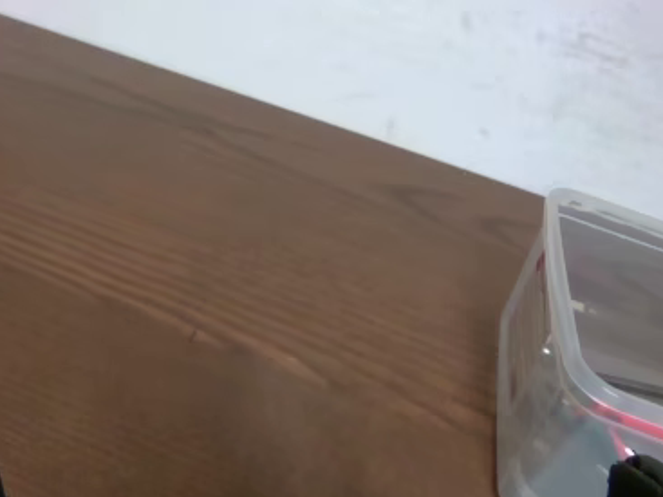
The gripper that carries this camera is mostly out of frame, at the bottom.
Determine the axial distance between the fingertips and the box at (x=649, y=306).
About 10.5 inches along the axis.

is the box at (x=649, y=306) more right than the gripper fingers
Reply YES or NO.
YES

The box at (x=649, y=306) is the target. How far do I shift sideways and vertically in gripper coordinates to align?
It's 8.4 inches right and 4.4 inches down.

